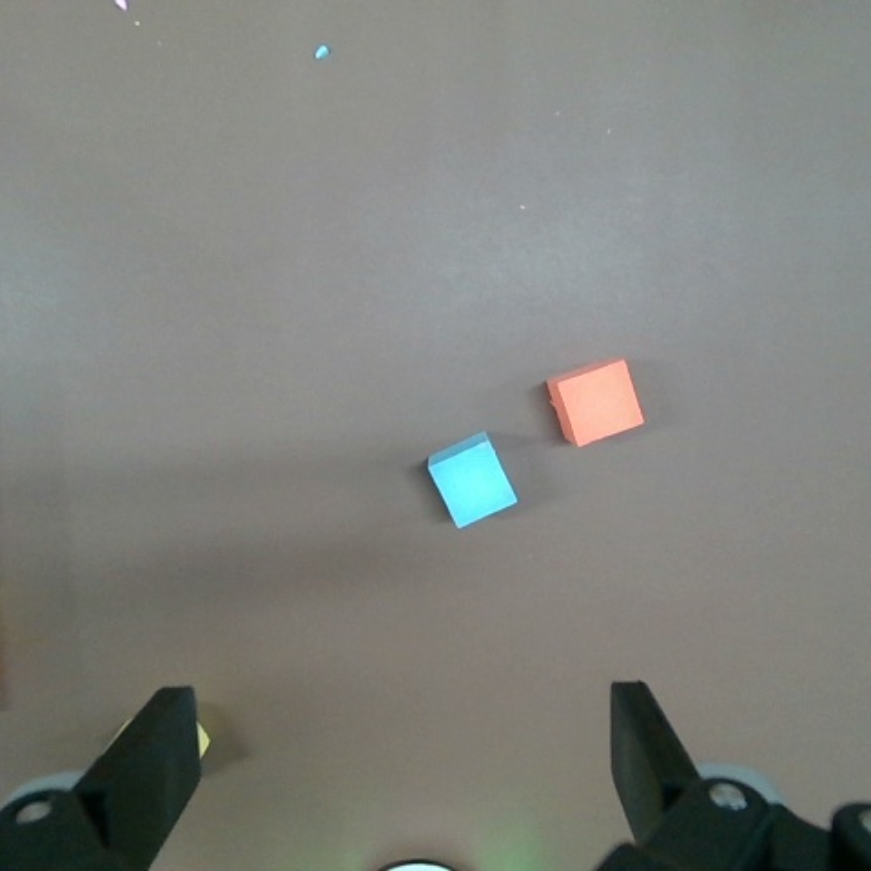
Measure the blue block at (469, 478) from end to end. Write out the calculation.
Physical size ≈ 6.8 cm
Endpoints: (455, 446), (488, 517)
Size in the image = √((488 - 455)² + (517 - 446)²) = 78 px
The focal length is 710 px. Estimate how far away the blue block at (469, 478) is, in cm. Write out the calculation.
Distance = focal length × physical size / size in the image = 710 × 6.8 / 78 = 61.9 cm
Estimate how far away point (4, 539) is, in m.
0.670
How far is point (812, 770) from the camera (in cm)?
72.2
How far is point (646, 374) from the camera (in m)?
0.663
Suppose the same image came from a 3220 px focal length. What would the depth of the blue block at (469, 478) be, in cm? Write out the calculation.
Distance = focal length × physical size / size in the image = 3220 × 6.8 / 78 = 280.7 cm
